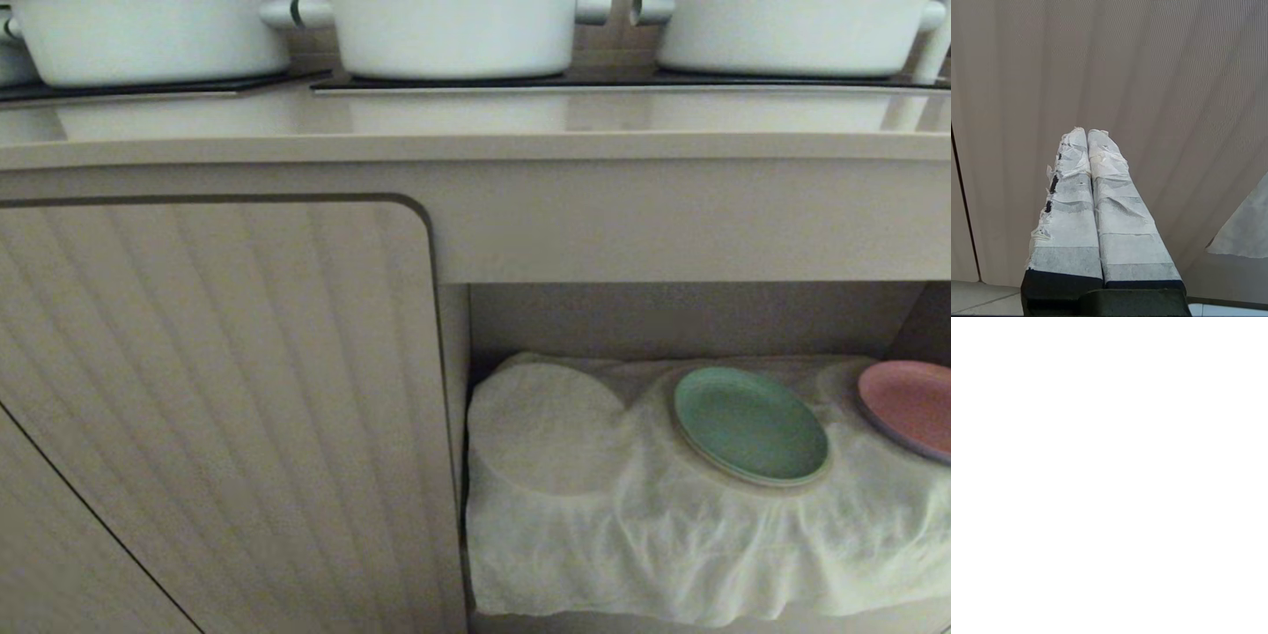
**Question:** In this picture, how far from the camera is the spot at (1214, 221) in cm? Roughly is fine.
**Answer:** approximately 51 centimeters

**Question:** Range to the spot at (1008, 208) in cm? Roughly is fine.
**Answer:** approximately 46 centimeters

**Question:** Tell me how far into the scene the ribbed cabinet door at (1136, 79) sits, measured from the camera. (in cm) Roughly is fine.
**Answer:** approximately 33 centimeters

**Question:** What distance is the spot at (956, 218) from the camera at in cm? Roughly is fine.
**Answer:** approximately 47 centimeters

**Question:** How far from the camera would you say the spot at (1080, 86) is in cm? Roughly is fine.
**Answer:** approximately 33 centimeters

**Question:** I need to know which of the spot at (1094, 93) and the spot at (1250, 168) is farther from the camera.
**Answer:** the spot at (1250, 168)

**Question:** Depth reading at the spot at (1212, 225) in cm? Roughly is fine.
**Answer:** approximately 52 centimeters

